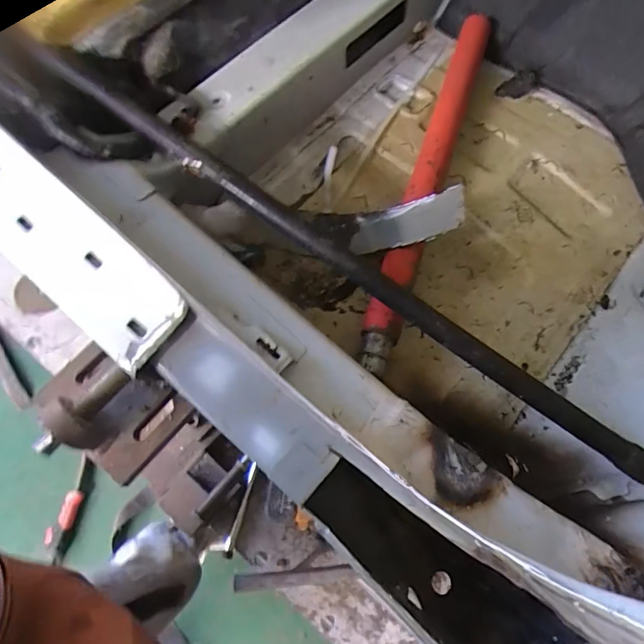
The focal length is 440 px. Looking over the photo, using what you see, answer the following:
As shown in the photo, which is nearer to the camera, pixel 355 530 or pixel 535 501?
pixel 535 501

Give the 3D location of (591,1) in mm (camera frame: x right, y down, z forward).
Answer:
(369, -438, 603)

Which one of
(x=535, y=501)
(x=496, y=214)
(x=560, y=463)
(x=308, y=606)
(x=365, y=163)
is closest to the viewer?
(x=535, y=501)

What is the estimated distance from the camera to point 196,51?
2.043ft

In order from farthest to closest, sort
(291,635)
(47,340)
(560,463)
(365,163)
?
(291,635) → (47,340) → (365,163) → (560,463)

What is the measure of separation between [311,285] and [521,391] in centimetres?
26.2

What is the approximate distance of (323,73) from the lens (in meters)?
0.586

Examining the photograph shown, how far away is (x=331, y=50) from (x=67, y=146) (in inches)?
13.76

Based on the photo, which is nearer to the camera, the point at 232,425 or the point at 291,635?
the point at 232,425

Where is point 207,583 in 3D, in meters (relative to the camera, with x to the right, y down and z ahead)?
(-0.314, 0.721, 1.198)

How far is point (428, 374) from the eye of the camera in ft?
1.568

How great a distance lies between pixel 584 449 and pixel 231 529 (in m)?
0.576

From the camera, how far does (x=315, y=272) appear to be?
1.786 ft

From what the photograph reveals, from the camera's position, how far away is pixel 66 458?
5.411 feet

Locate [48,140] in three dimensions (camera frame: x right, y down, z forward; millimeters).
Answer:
(-276, -183, 458)

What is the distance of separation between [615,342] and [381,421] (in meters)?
0.315

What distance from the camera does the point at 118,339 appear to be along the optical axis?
15.61 inches

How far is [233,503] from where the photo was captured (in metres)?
0.753

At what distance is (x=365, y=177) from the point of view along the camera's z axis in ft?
2.036

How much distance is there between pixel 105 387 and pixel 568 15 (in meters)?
0.804

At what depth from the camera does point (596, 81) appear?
2.054ft

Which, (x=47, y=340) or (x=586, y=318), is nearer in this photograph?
(x=586, y=318)

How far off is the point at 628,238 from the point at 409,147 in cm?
30.4
